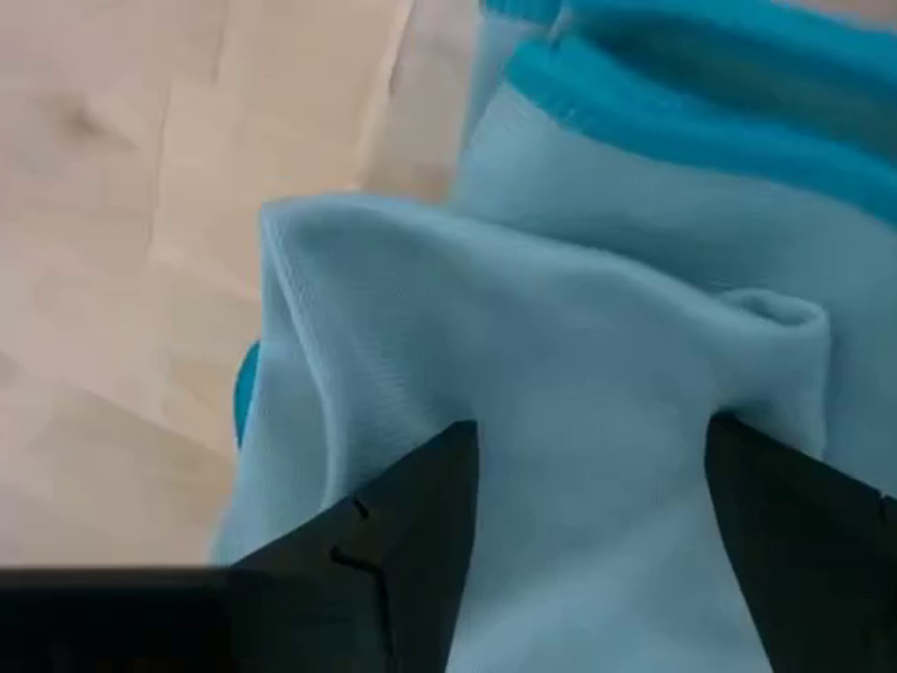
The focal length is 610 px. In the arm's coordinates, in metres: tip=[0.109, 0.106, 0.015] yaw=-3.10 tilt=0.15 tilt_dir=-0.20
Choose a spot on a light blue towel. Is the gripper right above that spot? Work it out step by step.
Light blue towel: pixel (714, 242)
Going straight down, the gripper lands at: (592, 431)
Error right in the image ≈ 0.019 m
Error up in the image ≈ 0.035 m
Image right, in the arm's axes = (cos(yaw), sin(yaw)) = (cos(-3.10), sin(-3.10)) = (-0.999, -0.042)
Image up, in the arm's axes = (-sin(yaw), cos(yaw)) = (0.042, -0.999)
Move = error right · image right + error up · image up = 0.019 · (-0.999, -0.042) + 0.035 · (0.042, -0.999) = (-0.018, -0.036) m
Target = tip + move = (0.109, 0.106) + (-0.018, -0.036) = (0.091, 0.070) m
Length of the move = √((-0.018)² + (-0.036)²) = 0.040 m
Lined up (within 0.02 m)? 0.040 ≥ 0.02, so no
